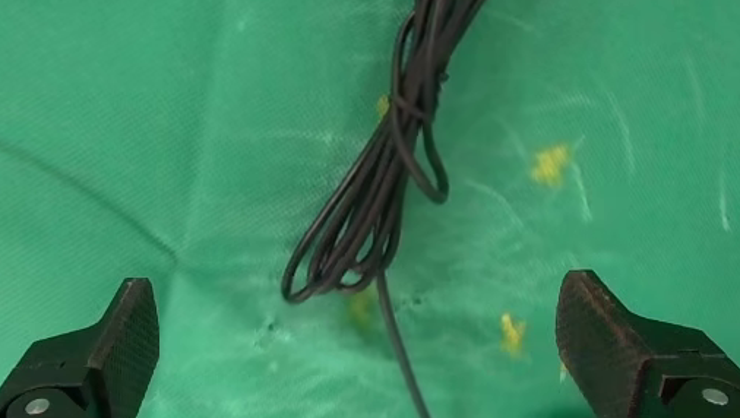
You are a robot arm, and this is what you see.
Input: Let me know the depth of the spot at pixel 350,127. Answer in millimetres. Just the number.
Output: 186
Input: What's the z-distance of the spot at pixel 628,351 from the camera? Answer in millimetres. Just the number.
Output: 120
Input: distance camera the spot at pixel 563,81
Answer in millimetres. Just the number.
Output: 206
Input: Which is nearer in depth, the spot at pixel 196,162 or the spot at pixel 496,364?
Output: spot at pixel 196,162
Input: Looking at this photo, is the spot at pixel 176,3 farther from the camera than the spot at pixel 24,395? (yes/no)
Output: Yes.
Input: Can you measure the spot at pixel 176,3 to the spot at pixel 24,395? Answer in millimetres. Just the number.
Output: 111
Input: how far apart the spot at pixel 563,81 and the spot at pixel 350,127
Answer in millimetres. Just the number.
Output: 70
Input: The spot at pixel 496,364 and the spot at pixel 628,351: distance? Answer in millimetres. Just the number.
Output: 92
